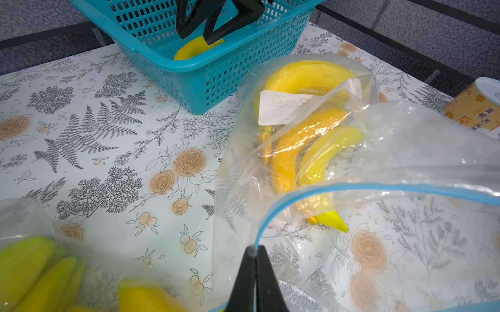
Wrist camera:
From the camera's view, if the gripper moved a little leftward, would the space between it and the yellow banana at 44,303 get smaller or larger?
(A) larger
(B) smaller
B
Swiping the yellow banana at 44,303 toward the gripper: right or left, from the camera's view?
(A) left
(B) right
B
